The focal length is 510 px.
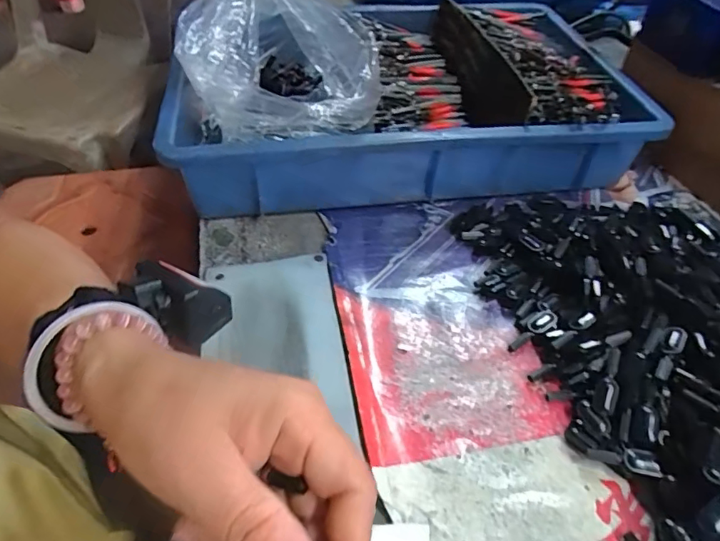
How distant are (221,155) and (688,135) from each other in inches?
16.77

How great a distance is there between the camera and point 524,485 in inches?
11.65

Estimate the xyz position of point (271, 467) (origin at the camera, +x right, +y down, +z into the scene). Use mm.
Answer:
(-34, 77, 199)

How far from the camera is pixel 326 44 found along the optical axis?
1.619ft

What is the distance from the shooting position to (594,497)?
29.2cm

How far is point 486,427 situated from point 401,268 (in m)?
0.147

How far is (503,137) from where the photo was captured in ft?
1.354

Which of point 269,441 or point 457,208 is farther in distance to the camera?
point 457,208

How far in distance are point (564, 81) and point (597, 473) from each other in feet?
1.146

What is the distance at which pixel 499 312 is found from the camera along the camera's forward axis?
38.3 cm

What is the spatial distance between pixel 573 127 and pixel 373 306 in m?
0.230

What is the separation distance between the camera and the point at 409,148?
407mm

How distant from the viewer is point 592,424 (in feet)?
1.029

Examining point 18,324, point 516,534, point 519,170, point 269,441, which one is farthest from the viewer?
point 519,170

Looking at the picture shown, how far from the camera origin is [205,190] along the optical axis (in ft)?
1.350

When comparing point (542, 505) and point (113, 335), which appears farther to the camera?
point (542, 505)

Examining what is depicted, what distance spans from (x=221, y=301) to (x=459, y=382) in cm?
16.4

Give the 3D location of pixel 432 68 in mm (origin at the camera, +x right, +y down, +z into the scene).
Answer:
(78, -217, 538)

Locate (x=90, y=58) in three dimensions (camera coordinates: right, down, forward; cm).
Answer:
(-63.4, -49.8, 121.3)

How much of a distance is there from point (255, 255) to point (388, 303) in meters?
0.116

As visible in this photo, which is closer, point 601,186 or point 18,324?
point 18,324

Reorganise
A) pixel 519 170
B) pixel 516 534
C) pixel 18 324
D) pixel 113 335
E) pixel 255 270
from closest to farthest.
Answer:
pixel 113 335
pixel 516 534
pixel 18 324
pixel 255 270
pixel 519 170

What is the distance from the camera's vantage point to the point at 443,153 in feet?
1.365
